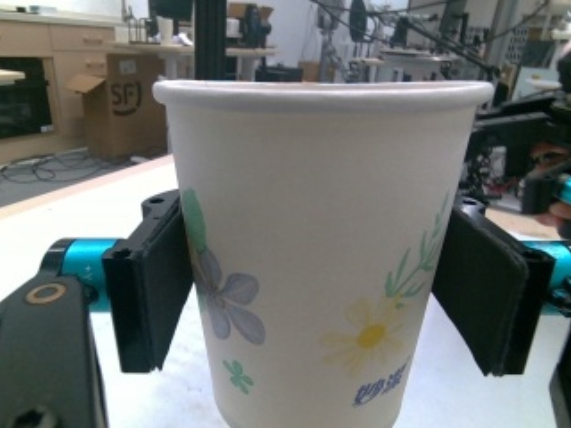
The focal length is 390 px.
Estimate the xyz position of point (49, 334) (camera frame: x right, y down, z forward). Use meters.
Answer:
(-0.035, 0.018, 0.056)

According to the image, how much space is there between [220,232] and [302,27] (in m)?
5.236

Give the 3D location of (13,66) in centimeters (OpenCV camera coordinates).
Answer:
(-159.8, -86.4, 220.4)

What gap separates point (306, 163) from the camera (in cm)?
6.4

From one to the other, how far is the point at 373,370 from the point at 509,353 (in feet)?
0.090

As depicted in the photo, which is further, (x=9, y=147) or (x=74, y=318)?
(x=9, y=147)

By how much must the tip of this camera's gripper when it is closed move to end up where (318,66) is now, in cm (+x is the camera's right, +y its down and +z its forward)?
(42.6, -195.7, 502.7)

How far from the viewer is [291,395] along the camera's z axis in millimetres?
87

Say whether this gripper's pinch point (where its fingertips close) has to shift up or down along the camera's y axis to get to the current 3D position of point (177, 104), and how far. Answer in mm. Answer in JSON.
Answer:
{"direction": "up", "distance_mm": 27}

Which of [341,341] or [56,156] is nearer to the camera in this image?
[341,341]

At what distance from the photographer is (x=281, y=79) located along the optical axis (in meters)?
4.249

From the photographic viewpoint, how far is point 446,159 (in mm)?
73

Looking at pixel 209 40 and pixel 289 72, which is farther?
pixel 289 72

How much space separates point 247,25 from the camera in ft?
11.760

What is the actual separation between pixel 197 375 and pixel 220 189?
0.187 m

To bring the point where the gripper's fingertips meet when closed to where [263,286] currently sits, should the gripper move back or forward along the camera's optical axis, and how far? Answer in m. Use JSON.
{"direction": "back", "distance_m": 0.037}

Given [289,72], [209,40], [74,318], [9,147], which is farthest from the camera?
[289,72]

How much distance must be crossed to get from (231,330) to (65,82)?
2.921 metres

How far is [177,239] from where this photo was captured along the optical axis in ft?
0.283

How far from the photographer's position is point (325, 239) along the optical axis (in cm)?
7.0

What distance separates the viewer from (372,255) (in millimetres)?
73

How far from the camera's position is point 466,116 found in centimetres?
7.1

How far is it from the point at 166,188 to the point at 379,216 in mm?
448

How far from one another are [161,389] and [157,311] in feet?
0.533

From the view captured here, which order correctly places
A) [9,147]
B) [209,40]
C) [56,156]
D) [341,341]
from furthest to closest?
1. [56,156]
2. [9,147]
3. [209,40]
4. [341,341]

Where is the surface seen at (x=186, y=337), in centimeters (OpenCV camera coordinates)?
(-6.5, 8.1, 25.2)

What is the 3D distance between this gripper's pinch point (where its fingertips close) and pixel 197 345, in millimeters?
166
